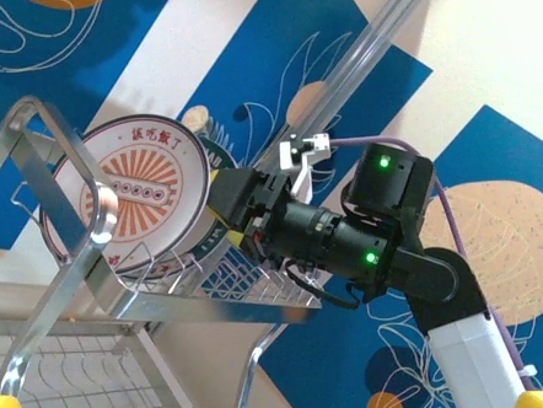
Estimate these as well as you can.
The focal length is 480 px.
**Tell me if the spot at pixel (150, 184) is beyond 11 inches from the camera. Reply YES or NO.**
YES

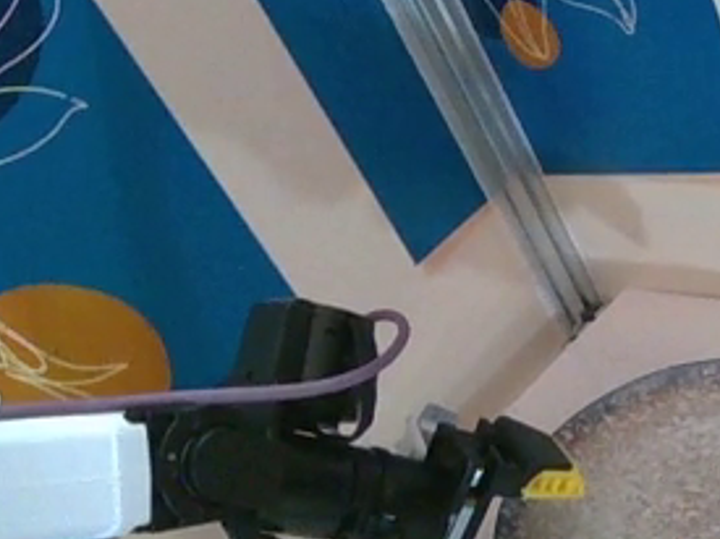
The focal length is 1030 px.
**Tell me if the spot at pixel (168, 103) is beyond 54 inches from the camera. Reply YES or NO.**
NO

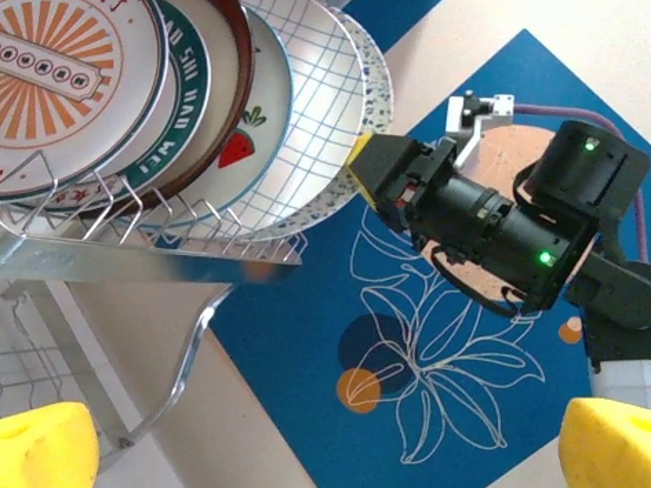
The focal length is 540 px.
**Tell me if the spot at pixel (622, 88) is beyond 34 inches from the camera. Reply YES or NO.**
NO

